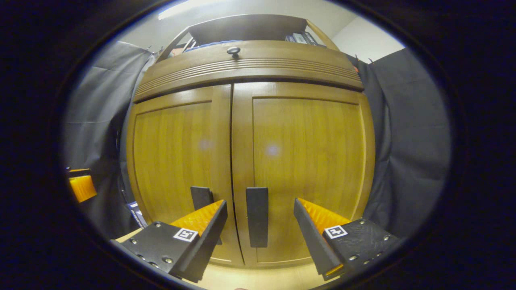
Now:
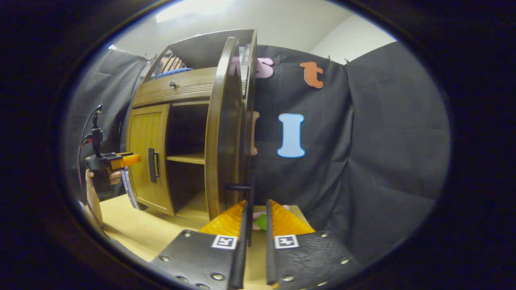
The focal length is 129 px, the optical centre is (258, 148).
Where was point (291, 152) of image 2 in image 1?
hidden
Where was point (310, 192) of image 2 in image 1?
hidden
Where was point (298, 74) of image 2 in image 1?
hidden
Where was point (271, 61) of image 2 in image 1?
hidden
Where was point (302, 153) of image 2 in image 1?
hidden
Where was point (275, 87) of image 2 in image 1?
hidden
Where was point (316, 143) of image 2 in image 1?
hidden
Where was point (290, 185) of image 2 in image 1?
hidden
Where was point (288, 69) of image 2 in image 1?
hidden
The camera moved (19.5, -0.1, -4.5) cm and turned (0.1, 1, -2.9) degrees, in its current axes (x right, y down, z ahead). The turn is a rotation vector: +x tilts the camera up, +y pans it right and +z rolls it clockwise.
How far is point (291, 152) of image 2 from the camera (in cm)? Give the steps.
Match in image 1: hidden, so can't triangulate
Depth ≈ 79.1 cm
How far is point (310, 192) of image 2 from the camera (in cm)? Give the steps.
Match in image 1: hidden, so can't triangulate
Depth ≈ 81.1 cm
